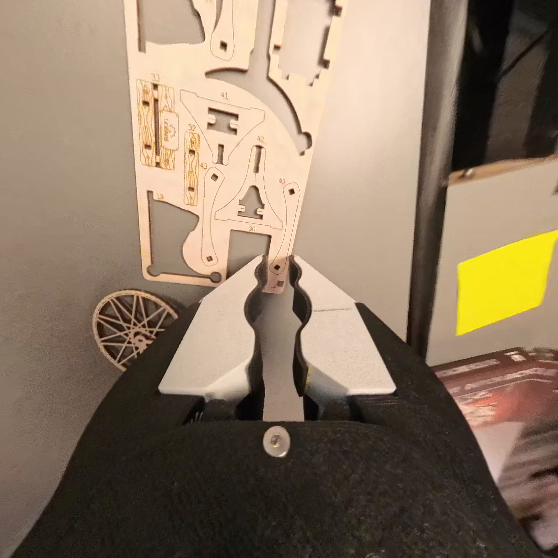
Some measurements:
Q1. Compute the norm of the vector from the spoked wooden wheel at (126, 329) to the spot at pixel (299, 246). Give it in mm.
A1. Around 126 mm

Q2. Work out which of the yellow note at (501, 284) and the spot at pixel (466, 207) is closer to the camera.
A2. The spot at pixel (466, 207)

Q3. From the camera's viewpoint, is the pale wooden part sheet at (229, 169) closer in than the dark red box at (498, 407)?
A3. Yes

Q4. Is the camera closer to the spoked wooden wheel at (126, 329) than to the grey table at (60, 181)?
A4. No

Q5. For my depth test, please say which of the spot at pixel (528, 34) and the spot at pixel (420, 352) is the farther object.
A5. The spot at pixel (420, 352)

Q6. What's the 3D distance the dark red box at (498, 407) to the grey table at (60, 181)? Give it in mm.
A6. Around 404 mm

